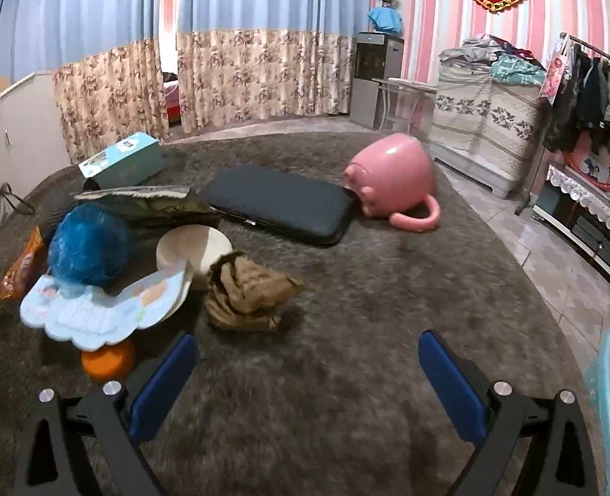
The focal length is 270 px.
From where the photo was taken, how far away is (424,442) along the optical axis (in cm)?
10.4

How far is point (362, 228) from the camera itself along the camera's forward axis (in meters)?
0.244

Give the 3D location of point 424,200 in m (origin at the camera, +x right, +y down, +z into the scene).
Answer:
(0.117, -0.047, 0.246)

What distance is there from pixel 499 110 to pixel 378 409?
193.4cm

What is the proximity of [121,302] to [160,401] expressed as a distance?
11.5 centimetres

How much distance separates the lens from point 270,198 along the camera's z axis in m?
0.257

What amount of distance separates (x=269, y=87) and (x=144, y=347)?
2621mm

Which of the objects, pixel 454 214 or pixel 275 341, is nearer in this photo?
pixel 275 341

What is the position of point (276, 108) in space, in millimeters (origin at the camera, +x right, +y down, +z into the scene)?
(-280, -1366, 2395)

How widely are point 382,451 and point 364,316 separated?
90 millimetres

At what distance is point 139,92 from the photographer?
5.189 ft

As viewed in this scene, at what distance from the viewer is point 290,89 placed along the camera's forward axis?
2329 millimetres

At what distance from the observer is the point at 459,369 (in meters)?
0.074

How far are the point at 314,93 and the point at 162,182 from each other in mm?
2638

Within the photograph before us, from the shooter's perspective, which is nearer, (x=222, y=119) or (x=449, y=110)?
(x=449, y=110)

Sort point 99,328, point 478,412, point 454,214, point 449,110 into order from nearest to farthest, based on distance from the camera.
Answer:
point 478,412 → point 99,328 → point 454,214 → point 449,110

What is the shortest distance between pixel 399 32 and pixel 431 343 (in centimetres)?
295.1

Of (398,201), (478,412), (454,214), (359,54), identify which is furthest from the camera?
(359,54)

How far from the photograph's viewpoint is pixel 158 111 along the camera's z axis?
5.795 ft

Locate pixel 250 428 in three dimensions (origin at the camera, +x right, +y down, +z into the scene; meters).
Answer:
(-0.028, 0.091, 0.114)

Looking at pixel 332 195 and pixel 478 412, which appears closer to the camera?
pixel 478 412

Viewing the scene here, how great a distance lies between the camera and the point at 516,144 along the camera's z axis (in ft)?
4.122

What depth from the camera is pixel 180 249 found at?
18.8 cm
